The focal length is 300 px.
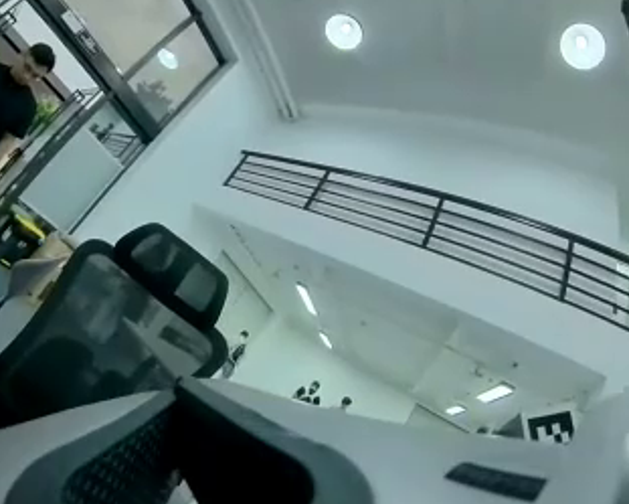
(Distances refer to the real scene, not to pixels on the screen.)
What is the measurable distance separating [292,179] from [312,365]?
446.9 cm

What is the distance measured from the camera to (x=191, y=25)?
3.675m

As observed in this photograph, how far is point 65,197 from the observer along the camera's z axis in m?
2.874

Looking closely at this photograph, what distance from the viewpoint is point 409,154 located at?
14.195ft

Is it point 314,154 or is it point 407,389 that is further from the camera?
point 407,389

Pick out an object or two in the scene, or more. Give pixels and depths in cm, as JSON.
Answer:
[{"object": "chair", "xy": [104, 318], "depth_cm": 65.6}]

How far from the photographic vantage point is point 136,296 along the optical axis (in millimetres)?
727

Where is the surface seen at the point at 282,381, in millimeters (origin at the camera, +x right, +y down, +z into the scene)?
(-594, 2939, 6859)

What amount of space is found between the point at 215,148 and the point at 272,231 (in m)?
1.753

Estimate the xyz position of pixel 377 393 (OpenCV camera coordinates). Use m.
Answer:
(1.489, 3.028, 6.805)

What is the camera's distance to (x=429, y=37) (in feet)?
13.235

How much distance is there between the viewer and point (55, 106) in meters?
2.664

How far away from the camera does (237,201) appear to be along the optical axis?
4.362m

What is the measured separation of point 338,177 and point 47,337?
161.41 inches

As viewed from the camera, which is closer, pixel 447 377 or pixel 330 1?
pixel 330 1

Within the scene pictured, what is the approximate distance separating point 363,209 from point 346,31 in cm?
237.4

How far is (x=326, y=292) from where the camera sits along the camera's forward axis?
5.021 meters

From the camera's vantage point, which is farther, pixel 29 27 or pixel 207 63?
pixel 207 63
